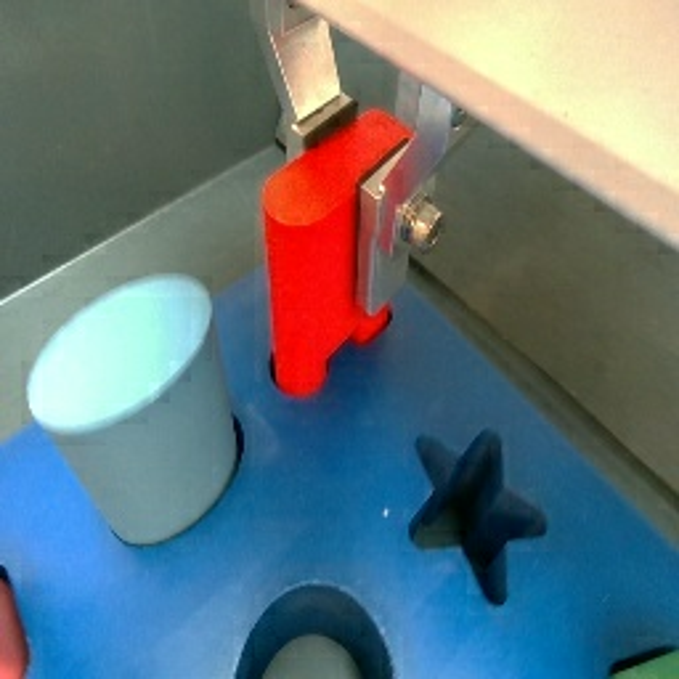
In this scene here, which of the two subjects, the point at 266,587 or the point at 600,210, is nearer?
the point at 266,587

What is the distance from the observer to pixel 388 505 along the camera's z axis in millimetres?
136

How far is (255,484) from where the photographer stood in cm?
13.8

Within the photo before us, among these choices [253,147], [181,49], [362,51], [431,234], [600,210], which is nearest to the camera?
[431,234]

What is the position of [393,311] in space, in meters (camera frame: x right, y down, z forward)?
(0.027, -0.009, 0.182)

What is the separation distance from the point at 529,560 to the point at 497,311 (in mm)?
128

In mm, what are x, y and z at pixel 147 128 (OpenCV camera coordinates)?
(-115, -99, 257)

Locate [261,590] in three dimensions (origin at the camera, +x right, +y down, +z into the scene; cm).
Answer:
(-2.1, 5.5, 12.1)

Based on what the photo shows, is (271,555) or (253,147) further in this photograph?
(253,147)

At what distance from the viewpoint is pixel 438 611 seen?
11.7 cm

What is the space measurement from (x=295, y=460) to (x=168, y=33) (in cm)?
21.9

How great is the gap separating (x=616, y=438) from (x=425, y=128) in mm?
174

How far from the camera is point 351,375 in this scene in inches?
6.42

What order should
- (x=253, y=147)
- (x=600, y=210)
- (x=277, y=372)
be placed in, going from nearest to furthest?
(x=277, y=372) → (x=600, y=210) → (x=253, y=147)

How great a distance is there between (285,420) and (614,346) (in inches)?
6.60

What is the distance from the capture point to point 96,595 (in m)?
0.119

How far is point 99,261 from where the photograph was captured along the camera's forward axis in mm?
250

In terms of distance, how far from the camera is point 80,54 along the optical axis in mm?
223

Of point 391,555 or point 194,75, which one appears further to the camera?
point 194,75

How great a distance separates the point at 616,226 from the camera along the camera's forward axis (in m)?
0.205

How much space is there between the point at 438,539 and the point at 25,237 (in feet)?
0.805

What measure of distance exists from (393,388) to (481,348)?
0.314 feet

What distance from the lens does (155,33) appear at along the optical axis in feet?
0.800
